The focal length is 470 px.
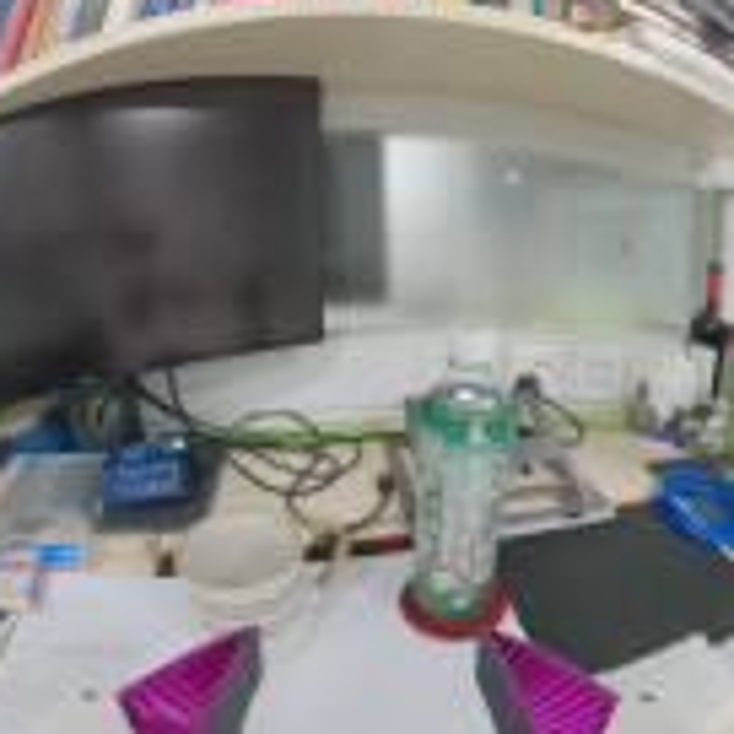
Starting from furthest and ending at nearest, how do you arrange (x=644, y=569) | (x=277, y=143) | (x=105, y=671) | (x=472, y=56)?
1. (x=277, y=143)
2. (x=472, y=56)
3. (x=644, y=569)
4. (x=105, y=671)

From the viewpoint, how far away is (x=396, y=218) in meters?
0.60

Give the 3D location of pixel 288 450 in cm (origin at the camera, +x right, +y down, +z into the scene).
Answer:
(-10.2, 10.7, 60.3)

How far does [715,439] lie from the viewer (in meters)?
0.53

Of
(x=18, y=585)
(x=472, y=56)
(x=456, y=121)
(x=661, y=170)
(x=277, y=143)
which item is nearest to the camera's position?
(x=18, y=585)

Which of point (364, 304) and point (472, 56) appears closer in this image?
point (472, 56)

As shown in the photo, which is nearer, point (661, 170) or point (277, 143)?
point (277, 143)

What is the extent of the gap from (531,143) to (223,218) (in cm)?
41.6

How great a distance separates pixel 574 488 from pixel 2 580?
0.60 metres

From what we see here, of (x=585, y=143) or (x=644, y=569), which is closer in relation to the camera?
(x=644, y=569)

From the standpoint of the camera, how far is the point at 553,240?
62.3 centimetres

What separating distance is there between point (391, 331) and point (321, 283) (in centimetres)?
13.3

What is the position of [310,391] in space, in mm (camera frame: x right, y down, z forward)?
(-75, 31, 624)

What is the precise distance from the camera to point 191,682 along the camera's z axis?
0.10 m

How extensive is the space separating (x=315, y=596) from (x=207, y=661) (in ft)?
0.73

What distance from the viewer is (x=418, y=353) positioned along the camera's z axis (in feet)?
2.04

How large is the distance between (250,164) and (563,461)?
47.7cm

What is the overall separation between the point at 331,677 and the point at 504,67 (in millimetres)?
577

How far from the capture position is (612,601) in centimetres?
32.5

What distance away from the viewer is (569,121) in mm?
556

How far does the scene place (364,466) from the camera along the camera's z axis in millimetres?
574

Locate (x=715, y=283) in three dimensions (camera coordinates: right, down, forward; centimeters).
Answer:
(53.2, -15.6, 57.2)

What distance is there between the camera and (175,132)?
1.367 feet
